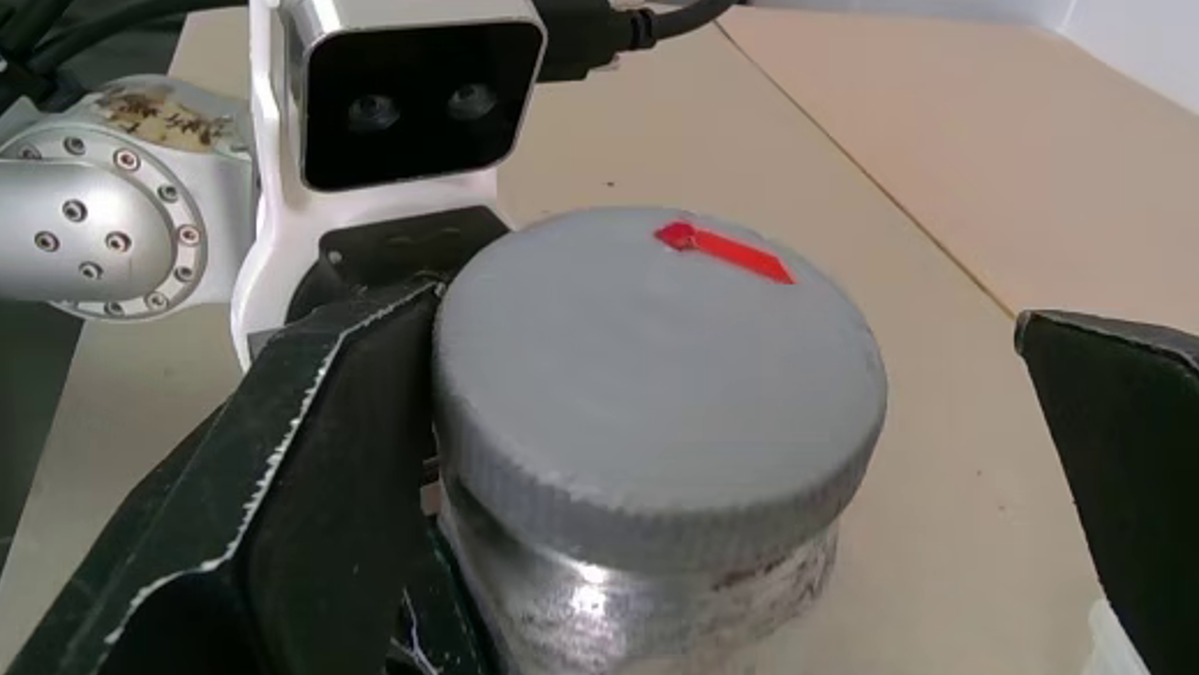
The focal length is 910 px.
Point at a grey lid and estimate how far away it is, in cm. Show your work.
Pixel: (652, 408)
Edge pixels: (435, 389), (885, 389)
Size in the image = 885 - 435 = 450 px
Real size ~ 4.4 cm
Depth = focal length * real size / size in the image = 910 * 4.4 / 450 = 8.9 cm
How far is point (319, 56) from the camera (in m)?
0.14
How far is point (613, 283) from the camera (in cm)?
9.7
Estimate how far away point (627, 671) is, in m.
0.09
